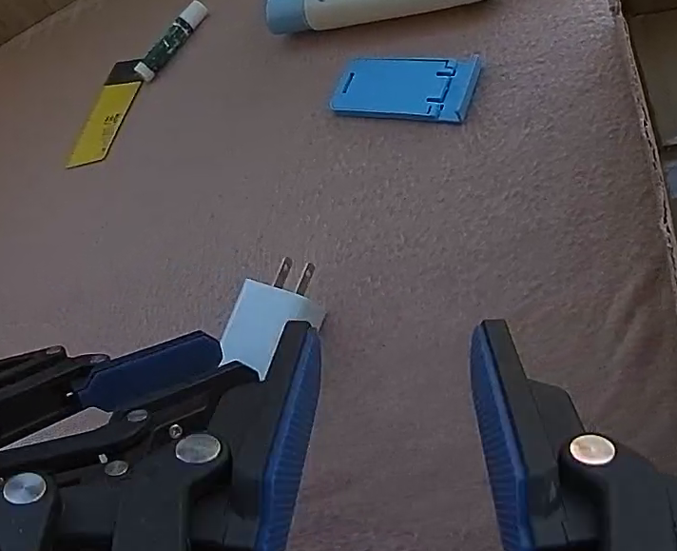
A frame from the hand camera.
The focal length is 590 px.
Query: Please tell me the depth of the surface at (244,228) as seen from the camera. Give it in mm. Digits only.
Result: 303
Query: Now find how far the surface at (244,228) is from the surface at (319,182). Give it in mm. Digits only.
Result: 47
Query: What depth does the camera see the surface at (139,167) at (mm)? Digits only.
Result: 368
